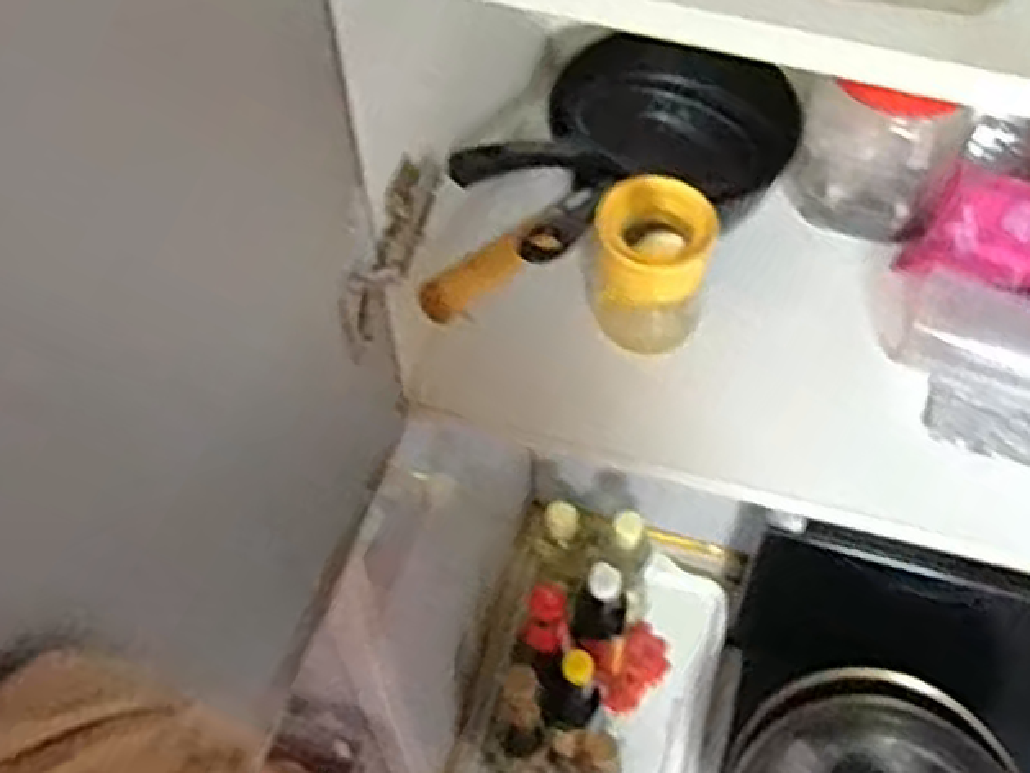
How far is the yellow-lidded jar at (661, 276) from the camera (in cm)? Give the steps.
Opposite edges: (653, 175), (653, 357)
True size ≈ 11.0 cm
Apparent size = 357 - 175 = 182 px
Focal length ≈ 1160 px
Distance = focal length * true size / apparent size = 1160 * 11.0 / 182 = 70.1 cm
